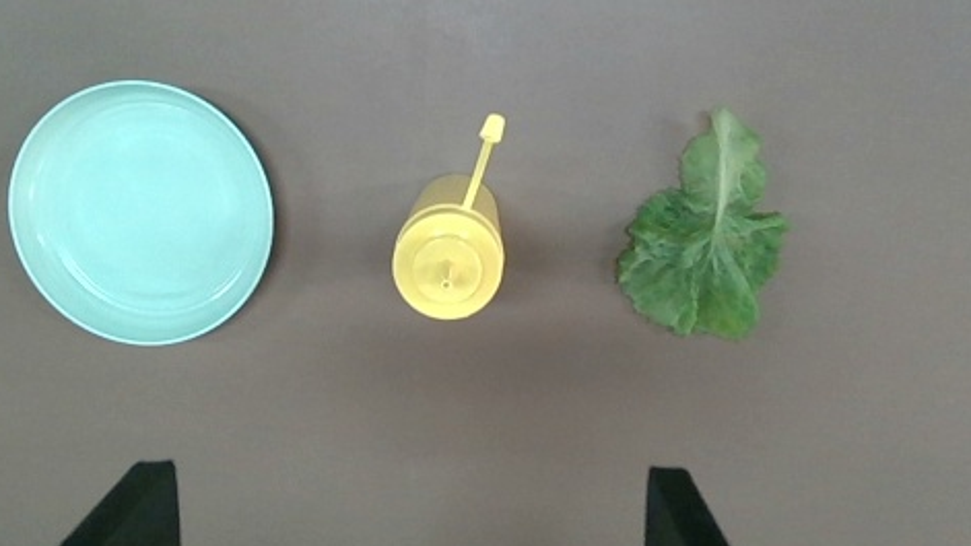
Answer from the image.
**Question:** From the camera's view, which of left or right makes the statement 'the yellow squeeze bottle @ <448, 246> lies to the ___ of the lettuce leaf' true?
**Answer:** left

**Question:** One person says the lettuce leaf is left of the yellow squeeze bottle @ <448, 246> in the camera view; another says right. Which word did the correct person use: right or left?
**Answer:** right

